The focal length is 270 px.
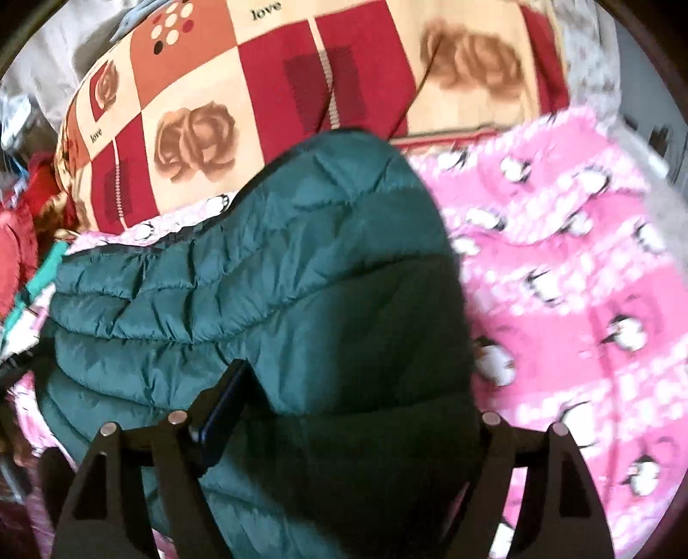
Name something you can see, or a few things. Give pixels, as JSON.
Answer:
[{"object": "pink blanket", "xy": [580, 280]}]

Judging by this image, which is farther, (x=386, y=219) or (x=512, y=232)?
(x=512, y=232)

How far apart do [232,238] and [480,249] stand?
0.818 ft

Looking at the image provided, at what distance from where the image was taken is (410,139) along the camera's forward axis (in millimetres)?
327

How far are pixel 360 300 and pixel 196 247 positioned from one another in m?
0.140

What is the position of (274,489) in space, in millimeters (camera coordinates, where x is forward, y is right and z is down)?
(81, -23, 76)

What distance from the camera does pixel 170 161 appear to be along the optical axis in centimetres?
38.6

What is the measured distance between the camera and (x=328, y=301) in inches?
4.39

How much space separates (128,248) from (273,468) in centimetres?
24.7

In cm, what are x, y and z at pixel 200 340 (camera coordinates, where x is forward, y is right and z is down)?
(14.3, -8.0, 2.8)

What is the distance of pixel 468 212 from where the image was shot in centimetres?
26.7

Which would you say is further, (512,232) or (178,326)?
(512,232)

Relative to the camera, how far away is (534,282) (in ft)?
0.712

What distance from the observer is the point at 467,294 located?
0.223m

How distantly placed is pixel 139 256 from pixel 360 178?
20.7 centimetres

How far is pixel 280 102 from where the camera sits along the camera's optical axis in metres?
0.324

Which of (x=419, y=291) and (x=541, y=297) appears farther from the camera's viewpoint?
(x=541, y=297)

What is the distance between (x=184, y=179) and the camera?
0.401m
